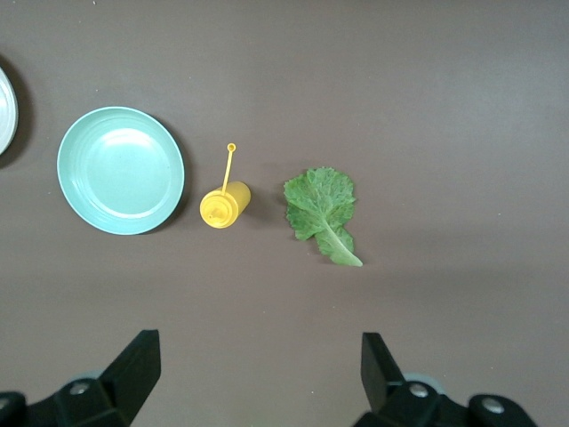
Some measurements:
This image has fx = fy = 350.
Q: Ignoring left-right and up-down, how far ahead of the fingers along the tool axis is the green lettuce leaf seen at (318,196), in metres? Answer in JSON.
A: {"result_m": 0.386}
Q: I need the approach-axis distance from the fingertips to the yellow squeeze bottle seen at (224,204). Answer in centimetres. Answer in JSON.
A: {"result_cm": 25.5}
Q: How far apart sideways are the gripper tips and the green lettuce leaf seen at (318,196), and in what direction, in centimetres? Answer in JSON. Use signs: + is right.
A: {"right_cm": 6.4}
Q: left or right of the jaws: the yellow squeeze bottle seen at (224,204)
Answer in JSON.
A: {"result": "left"}
